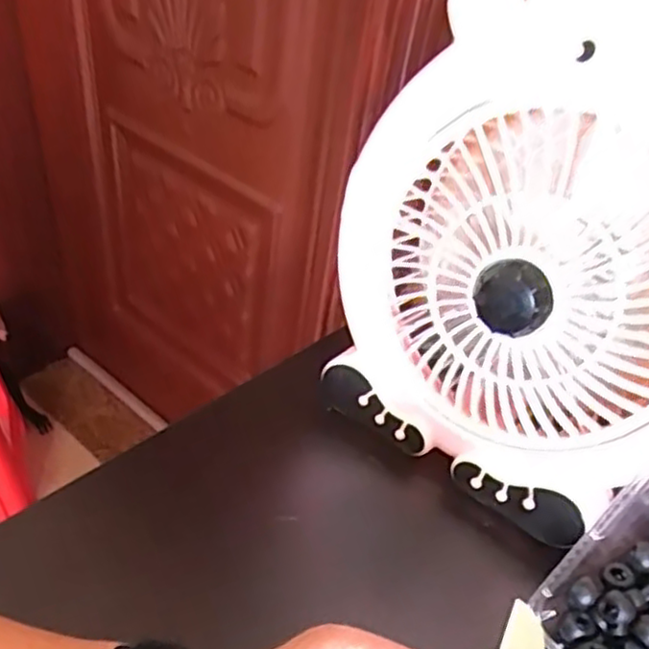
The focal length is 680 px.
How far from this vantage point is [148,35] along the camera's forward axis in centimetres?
99.0

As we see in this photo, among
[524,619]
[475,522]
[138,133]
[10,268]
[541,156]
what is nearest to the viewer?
[524,619]

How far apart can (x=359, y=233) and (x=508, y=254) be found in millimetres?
107

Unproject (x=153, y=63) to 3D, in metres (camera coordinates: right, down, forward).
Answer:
(-0.246, -0.343, 1.025)

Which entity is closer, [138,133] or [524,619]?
[524,619]

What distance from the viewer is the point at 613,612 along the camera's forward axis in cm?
34.9

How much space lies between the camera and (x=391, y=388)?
1.522 ft

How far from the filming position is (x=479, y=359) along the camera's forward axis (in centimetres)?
41.0

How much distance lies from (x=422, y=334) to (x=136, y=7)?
798mm

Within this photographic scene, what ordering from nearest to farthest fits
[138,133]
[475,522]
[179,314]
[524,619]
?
[524,619] < [475,522] < [138,133] < [179,314]

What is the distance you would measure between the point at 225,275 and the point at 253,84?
0.996 ft

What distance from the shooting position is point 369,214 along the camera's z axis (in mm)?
451

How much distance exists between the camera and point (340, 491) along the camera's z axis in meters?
0.517

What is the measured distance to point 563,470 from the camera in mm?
403

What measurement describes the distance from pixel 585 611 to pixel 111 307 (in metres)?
1.311

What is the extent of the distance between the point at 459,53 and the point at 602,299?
0.142 metres

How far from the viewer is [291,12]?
837mm

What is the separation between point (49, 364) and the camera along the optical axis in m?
1.608

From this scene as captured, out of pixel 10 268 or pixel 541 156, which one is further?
pixel 10 268

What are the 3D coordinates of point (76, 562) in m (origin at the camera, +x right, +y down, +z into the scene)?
(-0.169, 0.161, 0.423)

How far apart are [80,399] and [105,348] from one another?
14.4 centimetres

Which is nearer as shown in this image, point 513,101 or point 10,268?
point 513,101

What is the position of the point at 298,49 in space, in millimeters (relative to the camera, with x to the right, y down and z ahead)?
(-38, -291, 852)
